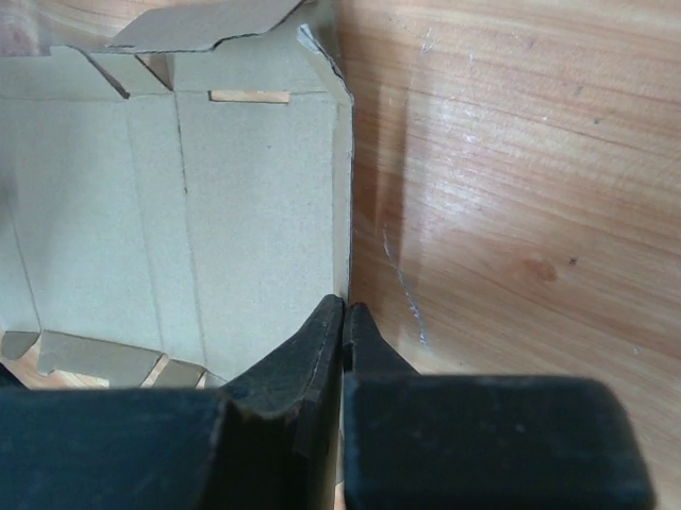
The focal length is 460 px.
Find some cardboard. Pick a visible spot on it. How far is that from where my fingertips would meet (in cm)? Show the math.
Where the fingertips would meet: pixel (345, 307), depth ≈ 14.9 cm
Cardboard: pixel (153, 183), depth ≈ 19.1 cm
Forward = object depth - fingertip depth = 19.1 - 14.9 = 4.2 cm
Right of the fingertips ≈ -8.2 cm
Down from the fingertips ≈ -4.7 cm
Total distance = sqrt(forward^2 + right^2 + down^2) = sqrt(4.2^2 + (-8.2)^2 + (-4.7)^2) = 10.3 cm
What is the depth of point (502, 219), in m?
0.12
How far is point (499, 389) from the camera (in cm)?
3.4
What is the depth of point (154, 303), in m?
0.22
